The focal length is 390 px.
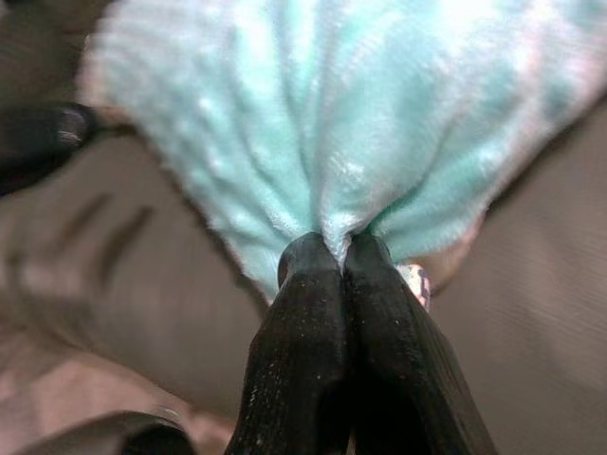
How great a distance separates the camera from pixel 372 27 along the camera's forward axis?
0.258 feet

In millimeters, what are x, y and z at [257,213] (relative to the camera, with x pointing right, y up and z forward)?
(-13, 4, 114)

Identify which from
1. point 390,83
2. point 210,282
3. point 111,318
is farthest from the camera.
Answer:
point 111,318

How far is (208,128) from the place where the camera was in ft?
0.42

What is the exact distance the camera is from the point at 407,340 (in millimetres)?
60

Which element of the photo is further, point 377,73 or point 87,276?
point 87,276

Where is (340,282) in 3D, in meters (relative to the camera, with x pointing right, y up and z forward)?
(0.007, -0.010, 0.074)

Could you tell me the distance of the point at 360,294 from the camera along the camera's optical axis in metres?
0.07

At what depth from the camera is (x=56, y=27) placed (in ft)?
2.78

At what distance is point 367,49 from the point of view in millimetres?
78

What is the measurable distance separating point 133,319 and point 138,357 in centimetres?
2.5

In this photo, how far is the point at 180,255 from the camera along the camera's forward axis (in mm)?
215

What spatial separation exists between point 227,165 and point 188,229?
111 mm

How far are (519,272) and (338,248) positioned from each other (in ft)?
0.23

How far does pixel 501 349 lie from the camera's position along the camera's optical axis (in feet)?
0.40

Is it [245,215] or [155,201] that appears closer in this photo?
[245,215]

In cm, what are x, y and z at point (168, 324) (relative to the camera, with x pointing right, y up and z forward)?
(-7.3, -5.4, 21.1)

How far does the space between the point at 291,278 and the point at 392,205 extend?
3.4 cm

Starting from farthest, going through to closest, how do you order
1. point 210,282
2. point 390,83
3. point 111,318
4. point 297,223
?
point 111,318
point 210,282
point 297,223
point 390,83

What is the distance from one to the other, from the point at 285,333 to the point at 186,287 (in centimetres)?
15.6

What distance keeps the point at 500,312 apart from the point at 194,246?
153 millimetres

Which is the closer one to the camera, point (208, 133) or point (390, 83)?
point (390, 83)

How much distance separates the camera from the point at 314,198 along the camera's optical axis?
0.09m
